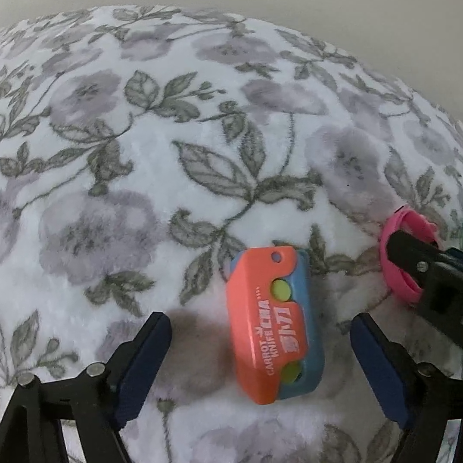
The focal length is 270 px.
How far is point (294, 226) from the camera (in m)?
0.15
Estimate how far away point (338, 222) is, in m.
0.16
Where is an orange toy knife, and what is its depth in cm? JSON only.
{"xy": [273, 329], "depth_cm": 10.7}
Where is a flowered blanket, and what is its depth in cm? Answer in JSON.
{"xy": [88, 165], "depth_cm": 13.3}
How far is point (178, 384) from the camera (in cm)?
11.1
